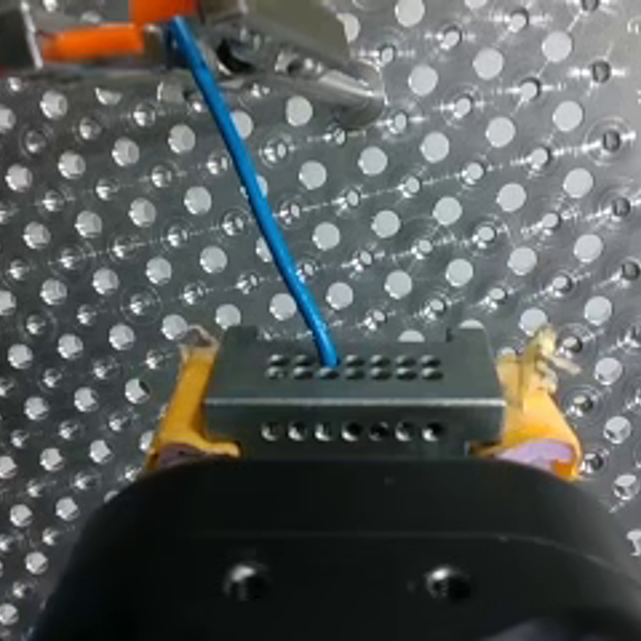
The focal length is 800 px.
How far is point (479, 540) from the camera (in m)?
0.08
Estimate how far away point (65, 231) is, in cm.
27.8
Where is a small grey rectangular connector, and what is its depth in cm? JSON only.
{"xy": [409, 401], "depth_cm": 12.1}
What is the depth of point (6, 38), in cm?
9.4
